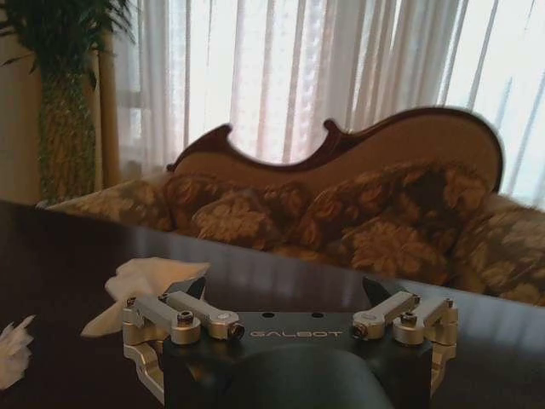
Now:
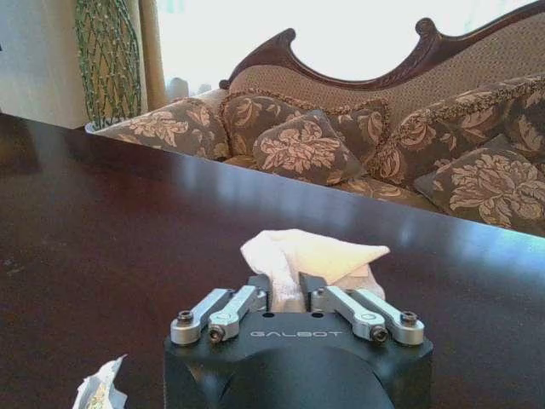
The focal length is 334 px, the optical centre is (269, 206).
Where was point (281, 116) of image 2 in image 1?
[217, 194]
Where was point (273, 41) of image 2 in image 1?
[212, 133]
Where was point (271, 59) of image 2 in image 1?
[210, 147]
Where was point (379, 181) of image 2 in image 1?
[300, 247]
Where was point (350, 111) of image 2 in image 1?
[275, 189]
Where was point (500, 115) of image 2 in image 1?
[387, 191]
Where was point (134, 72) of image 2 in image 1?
[90, 157]
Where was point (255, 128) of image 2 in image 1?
[194, 204]
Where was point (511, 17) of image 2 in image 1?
[388, 121]
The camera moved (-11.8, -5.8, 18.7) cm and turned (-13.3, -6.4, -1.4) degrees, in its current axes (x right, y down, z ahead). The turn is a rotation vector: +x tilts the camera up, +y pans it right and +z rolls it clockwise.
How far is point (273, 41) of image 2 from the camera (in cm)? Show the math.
Same point in image 1: (212, 133)
Lens distortion: small
Corrected for the turn = (212, 133) rotated by (13.3, 6.4, 1.4) degrees = (250, 46)
Disparity in x = 250 - 273 = -23 px
Pixels from centre = 250 - 269 = -19 px
Depth = (focal length × move right - pixels from centre × move ahead) / disparity = (334 × (-11.8) - (-19) × 18.7) / (-23) = (-3941.2 - (-355.3)) / (-23) = -3585.9 / (-23) = 155.9 cm
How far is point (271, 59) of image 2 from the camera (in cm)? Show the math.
Same point in image 1: (210, 147)
Lens distortion: small
Corrected for the turn = (210, 147) rotated by (13.3, 6.4, 1.4) degrees = (248, 62)
Disparity in x = 248 - 271 = -23 px
Pixels from centre = 248 - 269 = -21 px
Depth = (focal length × move right - pixels from centre × move ahead) / disparity = (334 × (-11.8) - (-21) × 18.7) / (-23) = (-3941.2 - (-392.7)) / (-23) = -3548.5 / (-23) = 154.3 cm
